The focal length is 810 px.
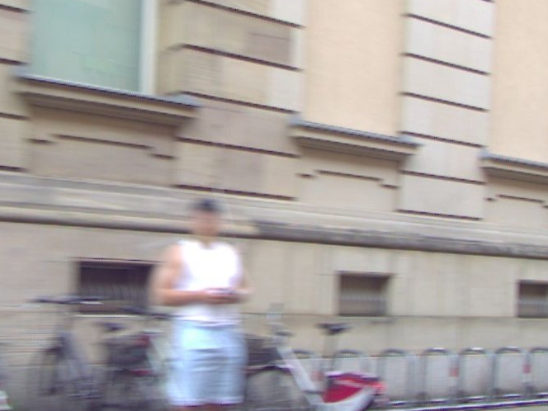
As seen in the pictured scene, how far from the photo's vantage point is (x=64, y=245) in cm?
719

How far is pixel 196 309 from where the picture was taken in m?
5.19

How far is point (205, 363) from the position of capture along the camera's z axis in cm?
521

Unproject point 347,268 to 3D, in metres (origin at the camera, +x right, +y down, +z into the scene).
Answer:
(0.80, 0.71, 9.64)

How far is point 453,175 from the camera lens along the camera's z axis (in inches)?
451

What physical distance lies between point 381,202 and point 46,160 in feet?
15.1

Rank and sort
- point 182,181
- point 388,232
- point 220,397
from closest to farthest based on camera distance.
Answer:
point 220,397
point 182,181
point 388,232

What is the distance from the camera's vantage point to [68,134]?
25.1 feet

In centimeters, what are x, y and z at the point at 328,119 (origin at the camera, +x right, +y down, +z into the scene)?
(60, -95, 1001)

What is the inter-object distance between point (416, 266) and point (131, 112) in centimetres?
422

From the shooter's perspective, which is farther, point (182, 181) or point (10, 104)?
point (182, 181)

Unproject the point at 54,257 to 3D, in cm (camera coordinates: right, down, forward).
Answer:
(-196, 44, 708)

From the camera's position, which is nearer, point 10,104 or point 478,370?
point 10,104

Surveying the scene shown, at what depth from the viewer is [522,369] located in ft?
34.1

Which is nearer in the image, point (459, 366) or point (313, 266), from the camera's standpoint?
point (313, 266)

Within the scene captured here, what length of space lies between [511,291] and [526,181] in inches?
60.8

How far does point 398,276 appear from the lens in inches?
402

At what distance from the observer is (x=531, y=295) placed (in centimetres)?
1235

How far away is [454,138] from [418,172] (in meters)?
0.86

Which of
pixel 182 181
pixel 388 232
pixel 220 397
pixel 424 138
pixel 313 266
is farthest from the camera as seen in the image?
pixel 424 138

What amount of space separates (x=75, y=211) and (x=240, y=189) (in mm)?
2201

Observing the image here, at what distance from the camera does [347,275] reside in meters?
9.99

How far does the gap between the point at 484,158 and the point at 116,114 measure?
220 inches
